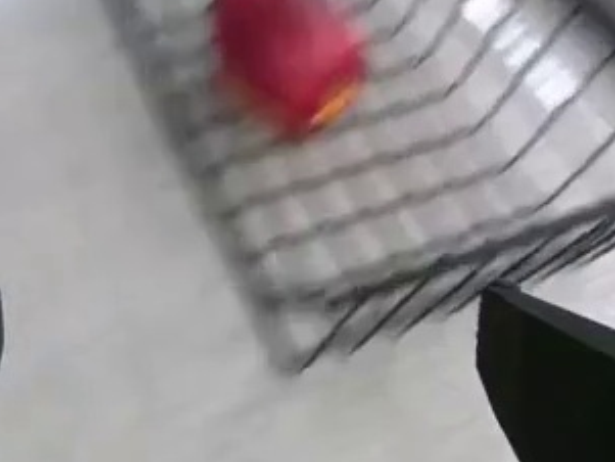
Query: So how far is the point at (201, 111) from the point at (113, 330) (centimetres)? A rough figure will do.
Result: Straight line: 14 centimetres.
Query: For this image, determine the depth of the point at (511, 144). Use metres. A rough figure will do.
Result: The point at (511, 144) sits about 0.38 metres away.
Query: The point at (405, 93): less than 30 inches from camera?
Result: yes
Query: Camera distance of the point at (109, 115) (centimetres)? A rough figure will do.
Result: 36 centimetres.
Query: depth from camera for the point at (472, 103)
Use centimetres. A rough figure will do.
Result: Estimated at 40 centimetres.
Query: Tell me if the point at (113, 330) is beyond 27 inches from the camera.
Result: no
